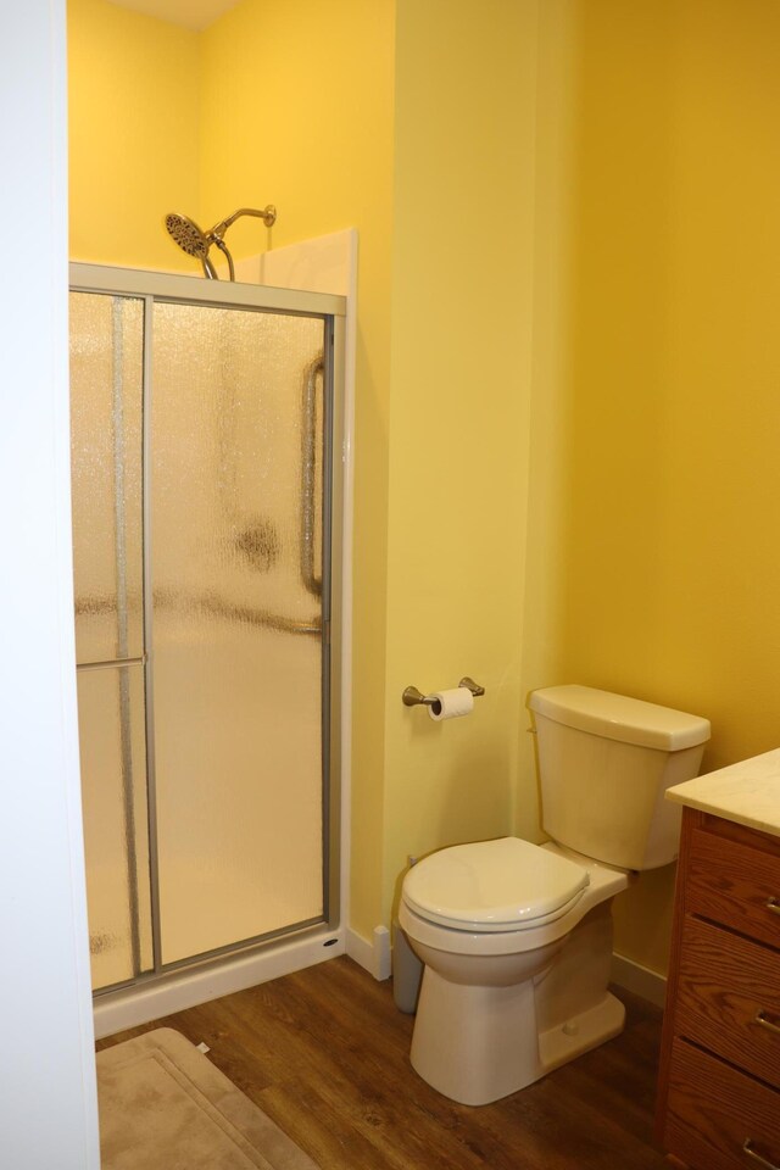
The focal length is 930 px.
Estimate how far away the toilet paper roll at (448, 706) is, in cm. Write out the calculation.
Edges: (428, 710), (474, 698)
Actual size ~ 12.9 cm
Size in pixels = sqrt((474 - 428)**2 + (710 - 698)**2) = 48 px
Distance = focal length * actual size / size in pixels = 930 * 12.9 / 48 = 249.9 cm
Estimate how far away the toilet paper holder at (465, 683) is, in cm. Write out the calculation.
Edges: (401, 701), (484, 687)
Actual size ~ 22.5 cm
Size in pixels = sqrt((484 - 401)**2 + (701 - 687)**2) = 84 px
Distance = focal length * actual size / size in pixels = 930 * 22.5 / 84 = 249.1 cm
